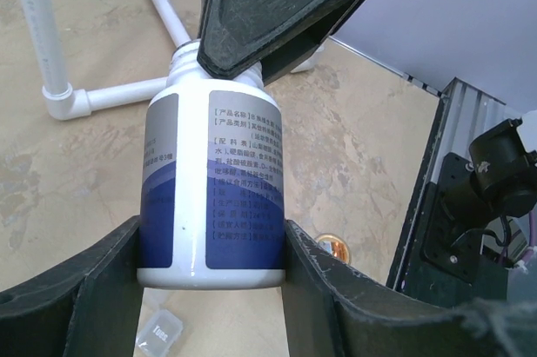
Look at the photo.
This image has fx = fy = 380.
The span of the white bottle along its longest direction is 6.6 cm.
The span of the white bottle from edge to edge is 4.7 cm.
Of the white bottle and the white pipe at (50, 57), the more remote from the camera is the white pipe.
